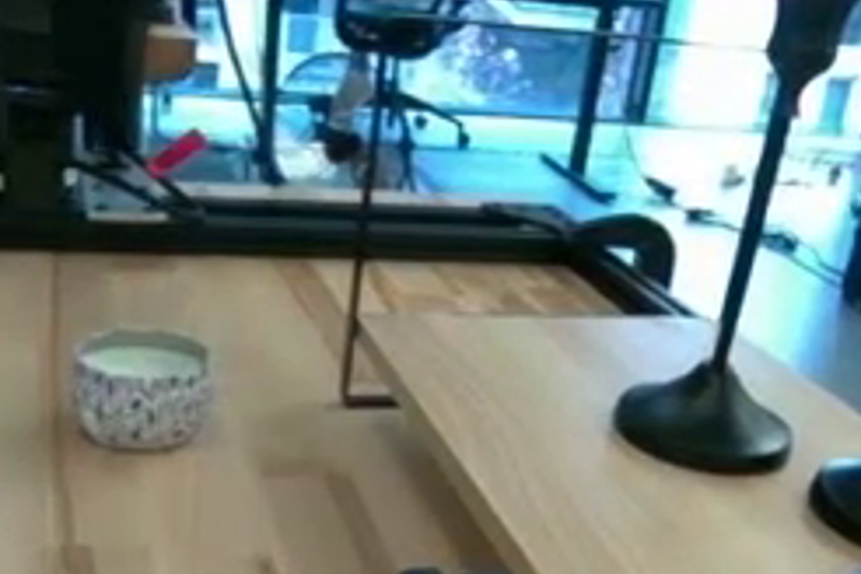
(1) Find the distance between the blue-patterned round candle cup @ (138, 369) and the camera. (Unit: metres)
Solution: 0.503
(2) The blue-patterned round candle cup @ (138, 369) less wide than 0.1 metres?
Solution: yes
